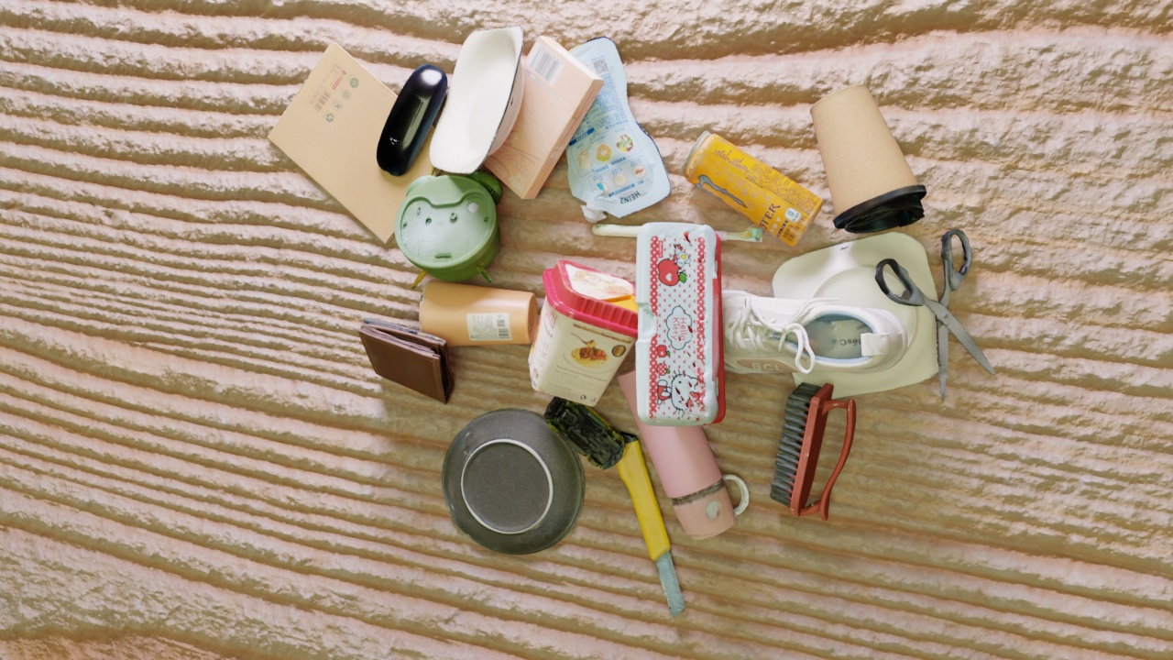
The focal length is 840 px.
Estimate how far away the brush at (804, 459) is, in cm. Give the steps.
Edges: (827, 382), (802, 516)
Physical size across the line of sight: about 14.3 cm
Size in pixels = sqrt((827 - 802)^2 + (516 - 382)^2) = 136 px
Distance from the camera = focal length * physical size / size in pixels = 840 * 14.3 / 136 = 88.3 cm
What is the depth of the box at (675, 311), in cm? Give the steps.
Edges: (681, 222), (680, 425)
Physical size across the line of sight: about 20.4 cm
Size in pixels = sqrt((681 - 680)^2 + (425 - 222)^2) = 203 px
Distance from the camera = focal length * physical size / size in pixels = 840 * 20.4 / 203 = 84.4 cm
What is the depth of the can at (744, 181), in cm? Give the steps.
Edges: (691, 150), (810, 225)
Physical size across the line of sight: about 14.8 cm
Size in pixels = sqrt((810 - 691)^2 + (225 - 150)^2) = 141 px
Distance from the camera = focal length * physical size / size in pixels = 840 * 14.8 / 141 = 88.2 cm
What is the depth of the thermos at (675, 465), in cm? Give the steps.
Edges: (633, 371), (715, 536)
Physical size across the line of sight: about 20.3 cm
Size in pixels = sqrt((715 - 633)^2 + (536 - 371)^2) = 184 px
Distance from the camera = focal length * physical size / size in pixels = 840 * 20.3 / 184 = 92.7 cm
